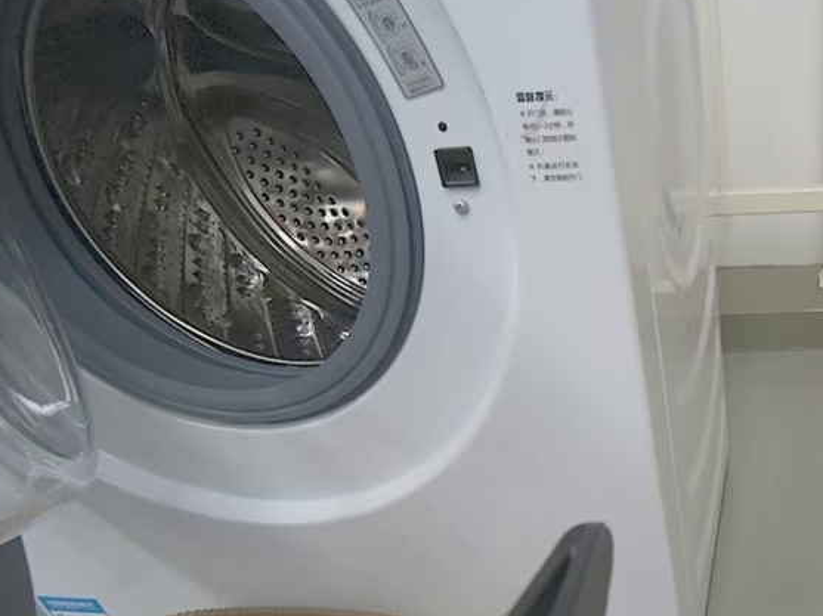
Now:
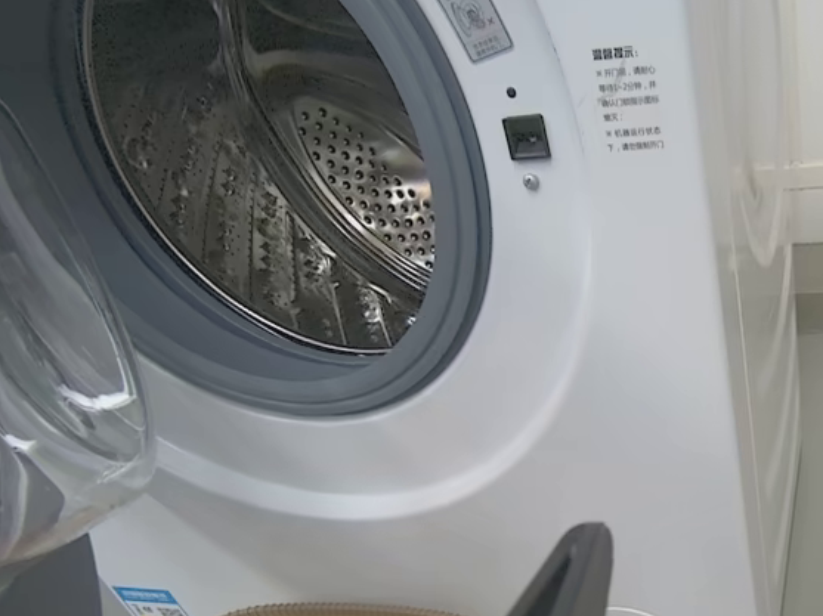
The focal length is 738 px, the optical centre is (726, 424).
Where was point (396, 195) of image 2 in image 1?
[330, 214]
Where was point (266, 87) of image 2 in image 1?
[200, 107]
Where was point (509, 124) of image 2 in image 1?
[440, 155]
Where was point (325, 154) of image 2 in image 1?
[259, 172]
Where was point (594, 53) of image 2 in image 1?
[518, 96]
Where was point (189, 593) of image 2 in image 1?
[117, 601]
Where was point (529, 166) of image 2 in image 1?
[459, 192]
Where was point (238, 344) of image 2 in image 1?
[173, 356]
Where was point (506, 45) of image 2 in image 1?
[437, 84]
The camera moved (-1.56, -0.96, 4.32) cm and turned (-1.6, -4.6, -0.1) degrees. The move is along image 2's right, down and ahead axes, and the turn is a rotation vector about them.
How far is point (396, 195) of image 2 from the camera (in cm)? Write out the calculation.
In image 1: (330, 214)
Lens distortion: small
Corrected for the turn = (330, 214) rotated by (1.6, 4.6, 0.1) degrees = (401, 199)
Parallax in x = 401 - 396 = 5 px, too small to triangulate
Depth ~ 72.0 cm
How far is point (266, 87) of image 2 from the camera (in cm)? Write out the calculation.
In image 1: (200, 107)
Lens distortion: too large to triangulate
Depth ~ 65.5 cm
